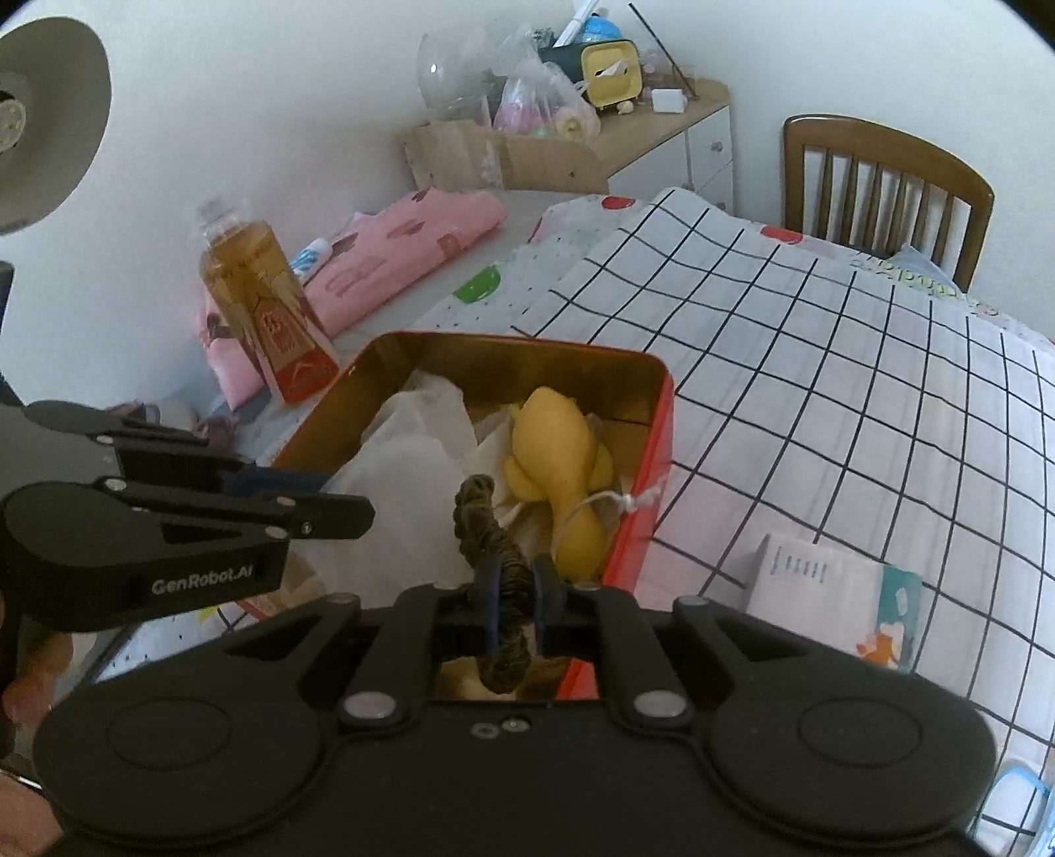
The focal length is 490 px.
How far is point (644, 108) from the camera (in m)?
0.749
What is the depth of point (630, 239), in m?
0.398
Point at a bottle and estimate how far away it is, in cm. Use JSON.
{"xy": [247, 275], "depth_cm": 30.0}
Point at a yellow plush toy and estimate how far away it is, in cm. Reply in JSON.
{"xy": [558, 462], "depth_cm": 23.0}
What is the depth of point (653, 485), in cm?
20.7
